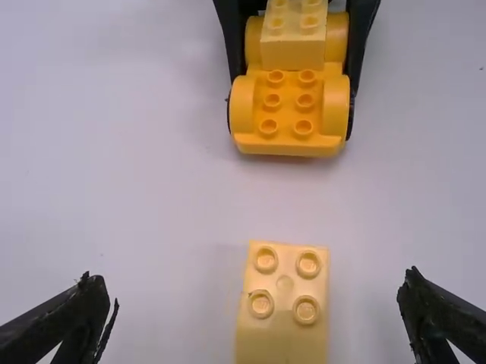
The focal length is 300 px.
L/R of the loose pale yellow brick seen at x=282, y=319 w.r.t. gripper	Right
